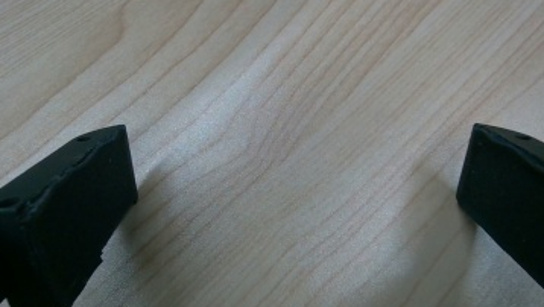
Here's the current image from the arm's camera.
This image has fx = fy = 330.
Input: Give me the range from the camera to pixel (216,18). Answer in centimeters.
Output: 11.8 centimeters
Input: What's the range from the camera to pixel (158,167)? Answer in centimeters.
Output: 9.9 centimeters
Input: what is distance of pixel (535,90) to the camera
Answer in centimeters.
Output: 11.0 centimeters
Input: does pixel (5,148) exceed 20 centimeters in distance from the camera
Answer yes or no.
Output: no
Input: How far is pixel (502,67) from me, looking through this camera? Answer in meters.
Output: 0.113 meters
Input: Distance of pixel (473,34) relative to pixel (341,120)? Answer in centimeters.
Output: 6.2 centimeters
